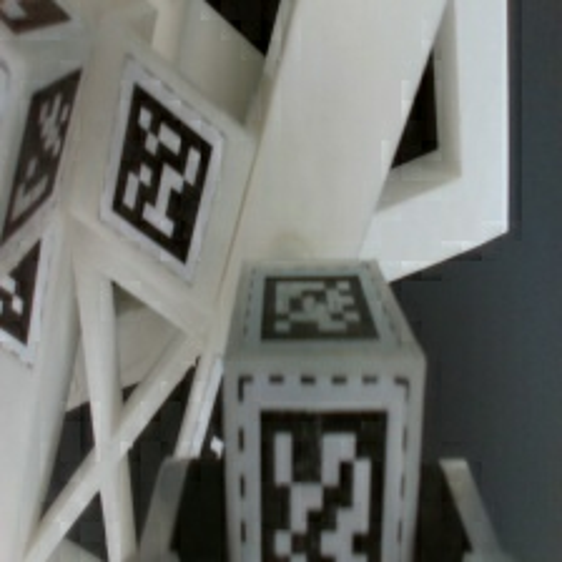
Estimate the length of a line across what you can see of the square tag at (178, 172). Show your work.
Physical size ≈ 2.6 cm
Edge pixels: (112, 161), (216, 179)
Apparent size = sqrt((216 - 112)^2 + (179 - 161)^2) = 106 px
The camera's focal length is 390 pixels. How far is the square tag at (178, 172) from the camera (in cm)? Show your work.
Depth = focal length * physical size / apparent size = 390 * 2.6 / 106 = 9.6 cm
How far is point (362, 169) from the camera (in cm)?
10.2
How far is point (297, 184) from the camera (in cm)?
10.2
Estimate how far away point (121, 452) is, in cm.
13.0
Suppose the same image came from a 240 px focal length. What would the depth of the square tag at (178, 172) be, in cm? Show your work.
Depth = focal length * physical size / apparent size = 240 * 2.6 / 106 = 5.9 cm
